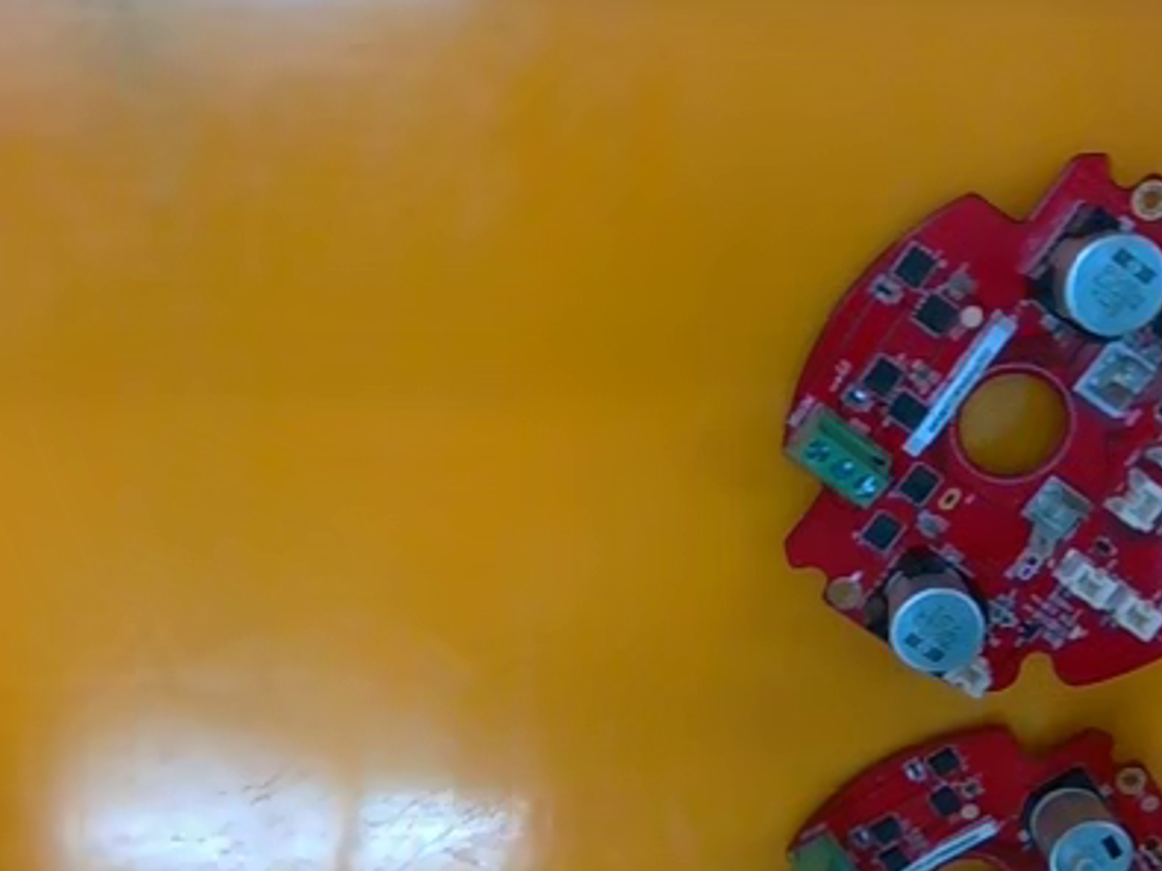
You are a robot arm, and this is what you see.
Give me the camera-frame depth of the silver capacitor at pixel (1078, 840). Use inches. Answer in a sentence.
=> In camera coordinates, the silver capacitor at pixel (1078, 840) has a depth of 8.8in.
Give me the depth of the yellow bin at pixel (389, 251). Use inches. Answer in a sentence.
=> In camera coordinates, the yellow bin at pixel (389, 251) has a depth of 7.6in.
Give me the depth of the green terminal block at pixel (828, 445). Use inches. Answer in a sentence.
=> In camera coordinates, the green terminal block at pixel (828, 445) has a depth of 7.6in.
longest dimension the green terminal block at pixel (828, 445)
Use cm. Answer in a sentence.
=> The estimate for the length of the green terminal block at pixel (828, 445) is 1.8cm.
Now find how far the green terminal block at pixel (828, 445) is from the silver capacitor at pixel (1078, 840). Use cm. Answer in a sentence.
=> The real-world distance between the silver capacitor at pixel (1078, 840) and the green terminal block at pixel (828, 445) is approximately 9.6cm.
